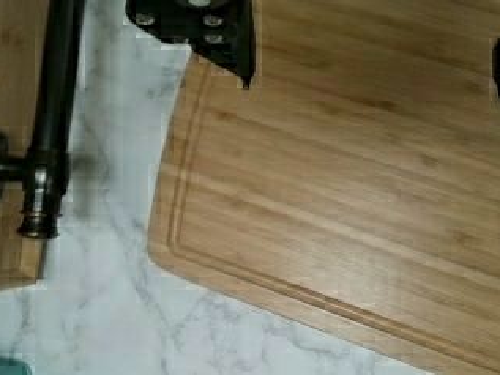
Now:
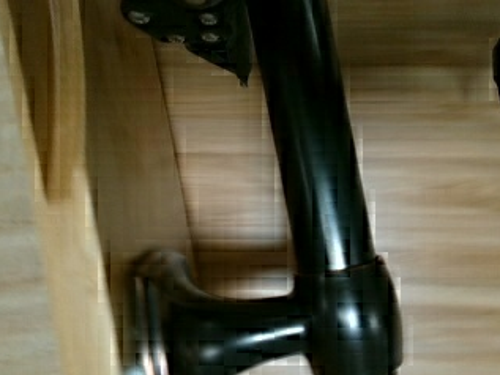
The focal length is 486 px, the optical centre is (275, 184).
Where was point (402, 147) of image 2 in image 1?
[357, 148]
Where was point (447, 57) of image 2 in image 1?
[396, 107]
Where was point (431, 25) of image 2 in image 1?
[393, 88]
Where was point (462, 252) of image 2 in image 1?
[371, 216]
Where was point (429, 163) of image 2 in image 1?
[369, 161]
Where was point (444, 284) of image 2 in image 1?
[355, 230]
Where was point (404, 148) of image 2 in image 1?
[357, 149]
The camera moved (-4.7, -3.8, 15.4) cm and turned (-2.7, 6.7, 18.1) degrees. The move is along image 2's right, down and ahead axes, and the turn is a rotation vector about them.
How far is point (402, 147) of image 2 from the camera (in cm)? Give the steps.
In image 1: (357, 148)
Lens distortion: small
Corrected for the turn = (357, 148) rotated by (2.7, -6.7, -18.1) degrees = (282, 111)
Shift in x = 282 - 402 = -120 px
Pixels from centre = 282 - 275 = 7 px
Depth = (focal length * move right - pixels from centre * move ahead) / shift = (486 * (-4.7) - 7 * 15.4) / (-120) = (-2284.2 - 107.8) / (-120) = -2392 / (-120) = 19.9 cm
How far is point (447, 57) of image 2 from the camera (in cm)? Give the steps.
In image 1: (396, 107)
Lens distortion: small
Corrected for the turn = (396, 107) rotated by (2.7, -6.7, -18.1) degrees = (306, 61)
Shift in x = 306 - 447 = -141 px
Pixels from centre = 306 - 275 = 31 px
Depth = (focal length * move right - pixels from centre * move ahead) / shift = (486 * (-4.7) - 31 * 15.4) / (-141) = (-2284.2 - 477.4) / (-141) = -2761.6 / (-141) = 19.6 cm
